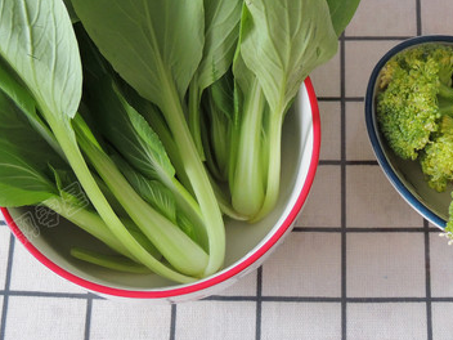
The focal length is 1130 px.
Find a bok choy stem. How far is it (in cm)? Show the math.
Position in the image: (196, 174)
Endpoints: (162, 74), (221, 264)
Span in the image = √((221 - 162)² + (264 - 74)²) = 199 px
Real span ≈ 9.8 cm
Distance = focal length · real span / span in the image = 1130 · 9.8 / 199 = 55.6 cm
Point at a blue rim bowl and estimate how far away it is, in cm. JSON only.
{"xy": [440, 200], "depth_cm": 61.0}
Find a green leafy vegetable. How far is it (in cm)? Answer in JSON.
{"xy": [146, 19], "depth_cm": 52.1}
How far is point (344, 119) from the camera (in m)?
0.645
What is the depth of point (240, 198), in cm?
57.9
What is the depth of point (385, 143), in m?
0.605
